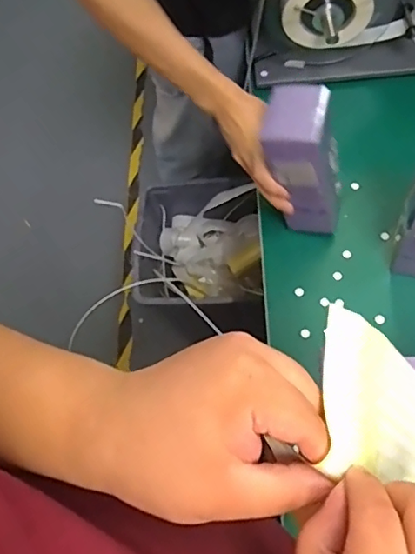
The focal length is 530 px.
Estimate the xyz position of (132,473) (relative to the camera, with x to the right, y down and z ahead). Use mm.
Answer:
(-35, 91, 278)

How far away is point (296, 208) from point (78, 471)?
44.1 centimetres

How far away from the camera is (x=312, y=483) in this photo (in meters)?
0.285

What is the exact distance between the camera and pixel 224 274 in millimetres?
1136

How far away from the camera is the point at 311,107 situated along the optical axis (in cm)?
55.3

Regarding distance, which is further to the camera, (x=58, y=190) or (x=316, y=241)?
(x=58, y=190)

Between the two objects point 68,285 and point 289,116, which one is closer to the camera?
point 289,116

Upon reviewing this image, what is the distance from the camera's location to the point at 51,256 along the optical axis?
2226 millimetres

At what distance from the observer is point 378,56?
30.50 inches

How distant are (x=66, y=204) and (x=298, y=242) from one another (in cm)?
157.6

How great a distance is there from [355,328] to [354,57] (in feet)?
1.999

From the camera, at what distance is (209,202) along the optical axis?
1102 millimetres

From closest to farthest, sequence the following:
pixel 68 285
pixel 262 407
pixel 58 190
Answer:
1. pixel 262 407
2. pixel 58 190
3. pixel 68 285

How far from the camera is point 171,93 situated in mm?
878

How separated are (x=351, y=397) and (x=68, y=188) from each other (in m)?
1.910

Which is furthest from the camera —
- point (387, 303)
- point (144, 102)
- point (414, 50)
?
point (144, 102)

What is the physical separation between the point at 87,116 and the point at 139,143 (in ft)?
1.275

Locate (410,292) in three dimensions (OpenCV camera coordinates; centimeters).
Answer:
(25.6, 1.8, 67.3)

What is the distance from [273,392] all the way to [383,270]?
472mm

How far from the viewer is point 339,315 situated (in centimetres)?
30.8

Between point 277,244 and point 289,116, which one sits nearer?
point 289,116

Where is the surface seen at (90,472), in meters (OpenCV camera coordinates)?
(-0.056, 0.093, 0.287)

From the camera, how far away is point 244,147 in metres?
0.633
